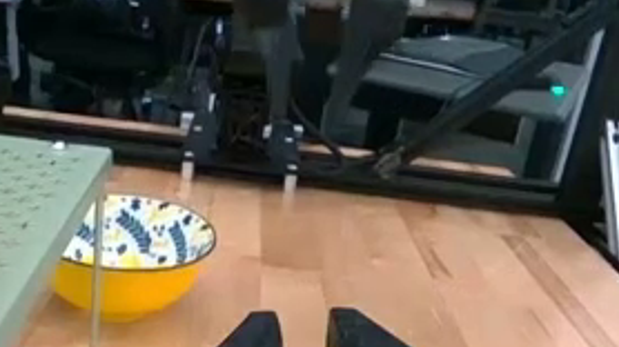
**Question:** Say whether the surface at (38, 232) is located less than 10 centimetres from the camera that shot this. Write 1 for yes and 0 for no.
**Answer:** 0

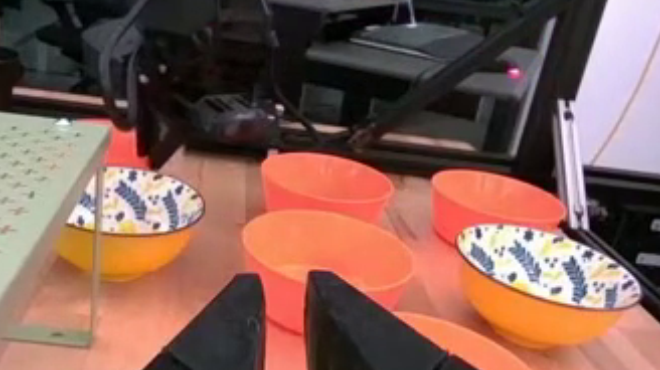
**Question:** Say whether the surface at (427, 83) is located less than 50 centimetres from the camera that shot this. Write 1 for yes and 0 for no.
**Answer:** 0

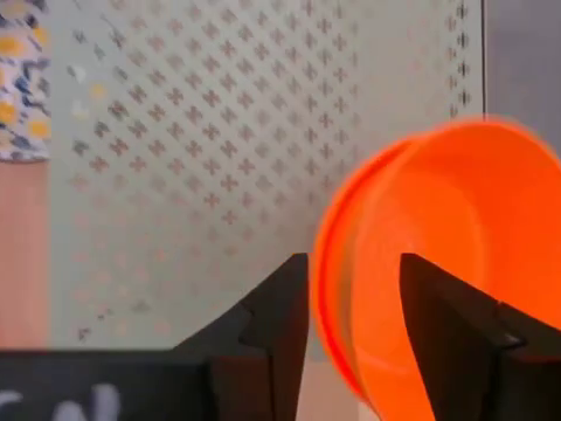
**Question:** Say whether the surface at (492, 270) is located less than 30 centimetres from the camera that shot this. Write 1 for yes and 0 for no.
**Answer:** 1

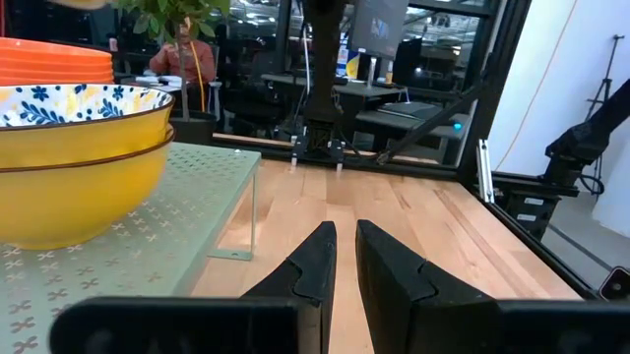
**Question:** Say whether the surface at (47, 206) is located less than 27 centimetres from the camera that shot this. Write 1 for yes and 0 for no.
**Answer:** 1

